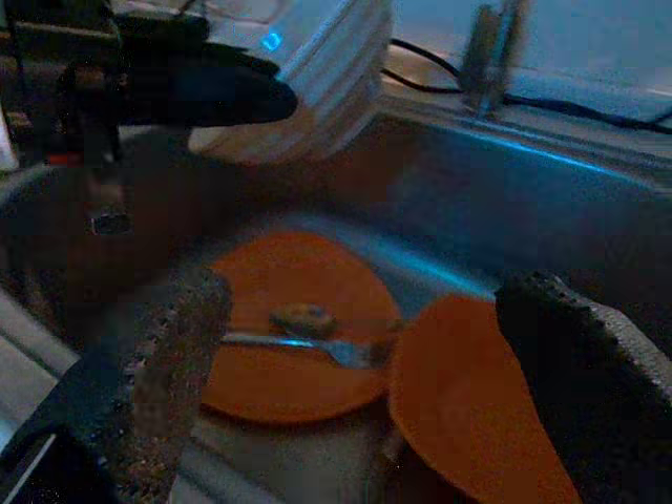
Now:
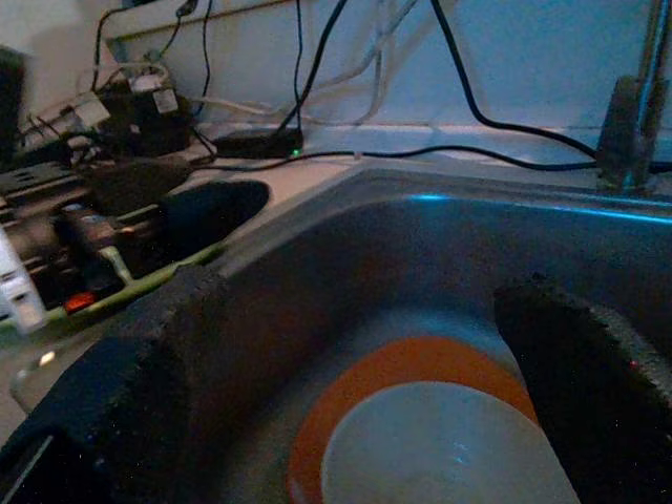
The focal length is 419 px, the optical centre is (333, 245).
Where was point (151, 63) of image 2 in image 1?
out of view
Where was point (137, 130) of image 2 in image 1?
out of view
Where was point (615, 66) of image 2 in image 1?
[491, 0]
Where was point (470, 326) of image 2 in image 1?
[346, 226]
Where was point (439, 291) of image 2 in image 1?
[322, 193]
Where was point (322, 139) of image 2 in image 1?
[228, 33]
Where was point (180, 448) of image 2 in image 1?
on the gripper
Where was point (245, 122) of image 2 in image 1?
[146, 2]
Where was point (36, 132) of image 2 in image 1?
out of view
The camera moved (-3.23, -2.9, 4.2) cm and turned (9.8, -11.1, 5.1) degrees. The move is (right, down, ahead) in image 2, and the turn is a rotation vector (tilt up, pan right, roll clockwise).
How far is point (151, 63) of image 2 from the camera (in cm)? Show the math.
In image 1: out of view, so can't triangulate
Estimated depth: about 75.7 cm
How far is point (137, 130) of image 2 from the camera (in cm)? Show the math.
In image 1: out of view, so can't triangulate
Estimated depth: about 69.1 cm
